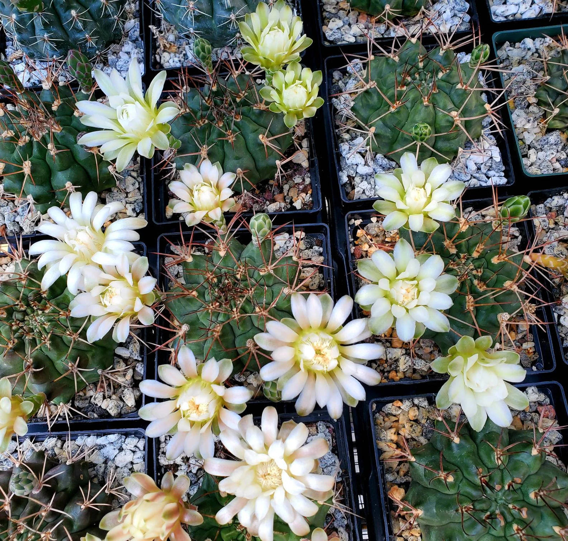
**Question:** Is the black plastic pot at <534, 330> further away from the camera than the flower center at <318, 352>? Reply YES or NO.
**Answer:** YES

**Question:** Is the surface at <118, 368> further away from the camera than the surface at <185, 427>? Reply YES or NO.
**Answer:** YES

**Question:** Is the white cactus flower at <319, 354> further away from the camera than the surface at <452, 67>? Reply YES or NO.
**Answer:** NO

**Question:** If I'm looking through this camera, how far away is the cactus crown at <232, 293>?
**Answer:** approximately 0.302 m

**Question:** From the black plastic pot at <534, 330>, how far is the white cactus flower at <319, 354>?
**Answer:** approximately 0.128 m

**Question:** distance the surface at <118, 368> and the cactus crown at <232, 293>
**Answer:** approximately 0.085 m

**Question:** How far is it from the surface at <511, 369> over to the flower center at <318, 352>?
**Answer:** approximately 0.076 m

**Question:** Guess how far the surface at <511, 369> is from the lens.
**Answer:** approximately 0.281 m

